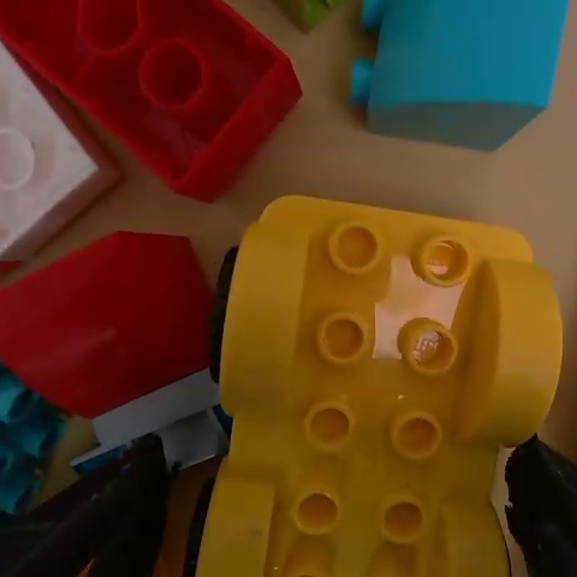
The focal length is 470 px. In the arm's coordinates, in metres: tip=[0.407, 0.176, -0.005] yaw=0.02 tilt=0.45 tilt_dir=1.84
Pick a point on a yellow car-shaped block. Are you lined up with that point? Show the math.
Yellow car-shaped block: at (381, 373)
Where the gripper would land: (334, 463)
Gap right in the image ≈ 0.010 m
Gap up in the image ≈ 0.022 m
Image right, in the arm's axes = (cos(yaw), sin(yaw)) = (cos(0.02), sin(0.02)) = (1.000, 0.020)
Image up, in the arm's axes = (-sin(yaw), cos(yaw)) = (-0.020, 1.000)
Move = gap right × image right + gap up × image up = 0.010 × (1.000, 0.020) + 0.022 × (-0.020, 1.000) = (0.010, 0.022) m
Target = tip + move = (0.407, 0.176) + (0.010, 0.022) = (0.417, 0.198) m
Length of the move = √(0.010² + 0.022²) = 0.024 m
Lined up (within 0.02 m)? 0.024 ≥ 0.02, so no
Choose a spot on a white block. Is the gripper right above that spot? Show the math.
White block: at (27, 155)
Where the gripper would land: (334, 463)
Gap right in the image ≈ -0.063 m
Gap up in the image ≈ 0.063 m
Image right, in the arm's axes = (cos(yaw), sin(yaw)) = (cos(0.02), sin(0.02)) = (1.000, 0.020)
Image up, in the arm's axes = (-sin(yaw), cos(yaw)) = (-0.020, 1.000)
Move = gap right × image right + gap up × image up = -0.063 × (1.000, 0.020) + 0.063 × (-0.020, 1.000) = (-0.064, 0.062) m
Target = tip + move = (0.407, 0.176) + (-0.064, 0.062) = (0.343, 0.238) m
Length of the move = √((-0.064)² + 0.062²) = 0.089 m
Lined up (within 0.02 m)? 0.089 ≥ 0.02, so no
